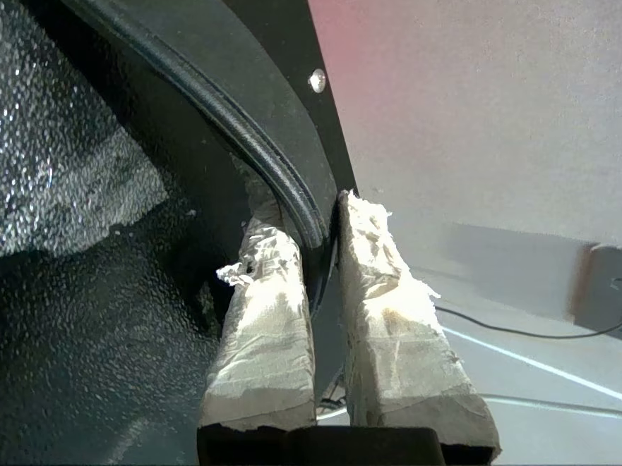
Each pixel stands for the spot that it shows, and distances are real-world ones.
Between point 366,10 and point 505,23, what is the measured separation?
8.6cm

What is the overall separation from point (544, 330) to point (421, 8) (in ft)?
1.543

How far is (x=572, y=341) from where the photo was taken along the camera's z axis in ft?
1.915

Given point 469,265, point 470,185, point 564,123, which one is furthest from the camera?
point 469,265

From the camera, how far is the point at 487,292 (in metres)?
0.584

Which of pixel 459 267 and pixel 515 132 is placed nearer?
pixel 515 132

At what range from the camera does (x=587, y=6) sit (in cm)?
24.3

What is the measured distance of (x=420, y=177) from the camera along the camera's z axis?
0.435m

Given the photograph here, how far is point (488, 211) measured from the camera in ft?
1.428

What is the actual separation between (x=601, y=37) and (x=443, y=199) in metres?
0.213

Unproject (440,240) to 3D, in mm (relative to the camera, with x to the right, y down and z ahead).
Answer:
(144, 9, 522)

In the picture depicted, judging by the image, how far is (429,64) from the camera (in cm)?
31.7

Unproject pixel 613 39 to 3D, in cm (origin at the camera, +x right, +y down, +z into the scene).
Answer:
(16.1, -10.4, 25.2)

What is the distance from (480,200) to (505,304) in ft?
0.730

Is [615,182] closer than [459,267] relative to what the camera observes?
Yes

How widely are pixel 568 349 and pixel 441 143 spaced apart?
0.393 metres

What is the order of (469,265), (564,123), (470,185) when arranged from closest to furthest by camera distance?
(564,123), (470,185), (469,265)

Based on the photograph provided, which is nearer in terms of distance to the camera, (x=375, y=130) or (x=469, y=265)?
(x=375, y=130)

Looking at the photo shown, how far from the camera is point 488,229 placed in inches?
18.13

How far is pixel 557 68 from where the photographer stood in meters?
0.280

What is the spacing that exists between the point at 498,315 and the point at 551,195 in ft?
0.968

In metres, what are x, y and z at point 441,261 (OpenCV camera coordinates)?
(0.158, 0.036, 0.564)

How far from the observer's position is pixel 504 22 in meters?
0.269
